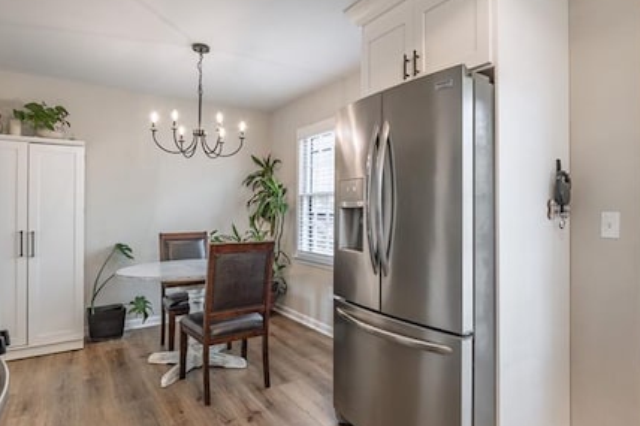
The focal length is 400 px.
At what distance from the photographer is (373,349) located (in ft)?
6.70

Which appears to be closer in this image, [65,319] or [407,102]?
[407,102]

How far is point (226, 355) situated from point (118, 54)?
261 centimetres

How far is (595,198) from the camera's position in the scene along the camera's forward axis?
188cm

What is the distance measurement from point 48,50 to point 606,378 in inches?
174

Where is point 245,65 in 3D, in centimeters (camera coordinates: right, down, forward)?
(-62, -130, 361)

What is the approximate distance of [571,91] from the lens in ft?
6.43

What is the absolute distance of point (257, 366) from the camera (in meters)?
3.37

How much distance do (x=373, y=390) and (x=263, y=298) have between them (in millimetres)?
1240

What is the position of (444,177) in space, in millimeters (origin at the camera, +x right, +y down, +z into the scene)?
(538, -153, 1658)

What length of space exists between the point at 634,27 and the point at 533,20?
1.56 ft

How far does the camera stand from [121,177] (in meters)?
4.53

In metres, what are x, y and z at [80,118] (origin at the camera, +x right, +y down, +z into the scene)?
(-2.34, -0.94, 4.32)

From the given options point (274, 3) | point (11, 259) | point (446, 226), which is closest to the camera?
point (446, 226)

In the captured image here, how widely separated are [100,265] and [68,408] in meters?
1.89

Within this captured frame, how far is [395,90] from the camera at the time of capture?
1880 millimetres

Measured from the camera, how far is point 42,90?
4173mm

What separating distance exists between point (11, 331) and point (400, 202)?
140 inches

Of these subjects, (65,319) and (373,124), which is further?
(65,319)

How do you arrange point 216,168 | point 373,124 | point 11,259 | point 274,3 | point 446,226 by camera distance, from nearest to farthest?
point 446,226, point 373,124, point 274,3, point 11,259, point 216,168

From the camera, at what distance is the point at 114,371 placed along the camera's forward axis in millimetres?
3399

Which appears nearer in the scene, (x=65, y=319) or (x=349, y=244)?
(x=349, y=244)

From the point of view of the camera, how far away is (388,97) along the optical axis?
193 cm
